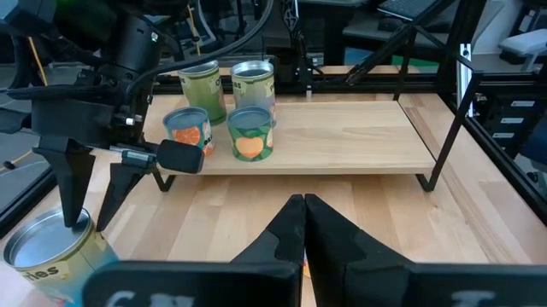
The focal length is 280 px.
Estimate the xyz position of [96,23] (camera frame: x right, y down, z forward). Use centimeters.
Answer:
(-14.4, -10.7, 21.9)

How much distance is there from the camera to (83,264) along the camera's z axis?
0.262m

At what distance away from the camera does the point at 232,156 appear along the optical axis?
422mm

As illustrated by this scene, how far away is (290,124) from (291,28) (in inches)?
9.16

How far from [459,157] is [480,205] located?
0.112 m

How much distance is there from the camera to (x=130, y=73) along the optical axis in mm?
245

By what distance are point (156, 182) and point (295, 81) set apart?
398 mm

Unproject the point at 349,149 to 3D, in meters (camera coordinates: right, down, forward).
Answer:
(0.113, -0.010, 0.423)

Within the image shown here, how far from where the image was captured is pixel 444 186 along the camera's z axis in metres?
0.417

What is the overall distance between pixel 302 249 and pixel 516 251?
39.7 cm

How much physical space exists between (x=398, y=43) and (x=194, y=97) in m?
0.447

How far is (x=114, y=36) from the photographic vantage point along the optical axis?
0.237 meters

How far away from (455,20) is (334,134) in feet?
1.272

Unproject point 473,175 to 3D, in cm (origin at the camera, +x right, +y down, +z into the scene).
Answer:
(31.3, 3.0, 43.3)

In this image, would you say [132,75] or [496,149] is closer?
[132,75]

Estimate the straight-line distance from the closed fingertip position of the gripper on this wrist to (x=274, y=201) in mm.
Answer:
305

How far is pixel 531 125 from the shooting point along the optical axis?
0.672m

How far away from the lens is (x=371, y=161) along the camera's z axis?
0.400 m

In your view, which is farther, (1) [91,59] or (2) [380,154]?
(2) [380,154]

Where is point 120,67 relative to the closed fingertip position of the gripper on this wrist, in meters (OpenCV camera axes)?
(-0.147, -0.097, 0.132)

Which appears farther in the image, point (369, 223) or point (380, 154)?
point (380, 154)

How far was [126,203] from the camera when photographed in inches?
16.57

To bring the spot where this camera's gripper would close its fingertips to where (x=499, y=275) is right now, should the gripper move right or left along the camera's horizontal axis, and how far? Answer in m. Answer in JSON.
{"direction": "right", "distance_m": 0.018}

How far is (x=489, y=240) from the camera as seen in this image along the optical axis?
0.341m

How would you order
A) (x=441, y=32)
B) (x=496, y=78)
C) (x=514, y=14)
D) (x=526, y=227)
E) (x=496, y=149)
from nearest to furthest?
1. (x=526, y=227)
2. (x=496, y=149)
3. (x=496, y=78)
4. (x=441, y=32)
5. (x=514, y=14)

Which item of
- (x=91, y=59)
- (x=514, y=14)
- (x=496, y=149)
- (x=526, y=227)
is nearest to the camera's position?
(x=91, y=59)

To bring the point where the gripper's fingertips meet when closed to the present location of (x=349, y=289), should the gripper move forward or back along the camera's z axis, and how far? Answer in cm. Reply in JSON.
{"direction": "back", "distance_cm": 5.3}
